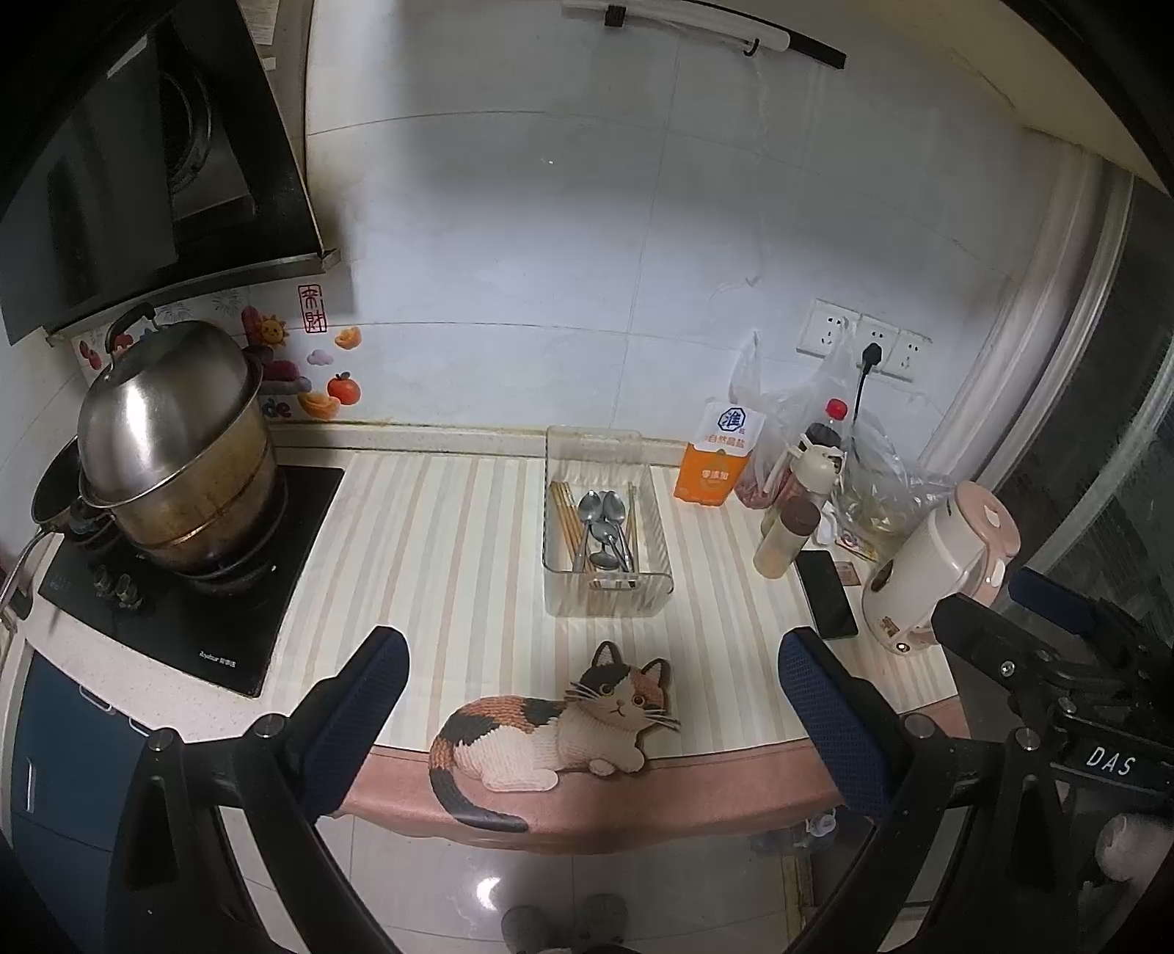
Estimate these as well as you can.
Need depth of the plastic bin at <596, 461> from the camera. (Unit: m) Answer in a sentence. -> The estimated depth of the plastic bin at <596, 461> from the camera is 0.72 m.
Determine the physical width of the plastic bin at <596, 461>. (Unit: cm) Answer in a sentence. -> The breadth of the plastic bin at <596, 461> is about 17 cm.
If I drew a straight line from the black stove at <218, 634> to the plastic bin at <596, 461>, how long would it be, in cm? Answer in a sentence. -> In the real scene, the black stove at <218, 634> and the plastic bin at <596, 461> are separated by 63 cm, point to point.
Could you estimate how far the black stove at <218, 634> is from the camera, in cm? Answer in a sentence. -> Measured from the camera, the black stove at <218, 634> is 43 cm away.
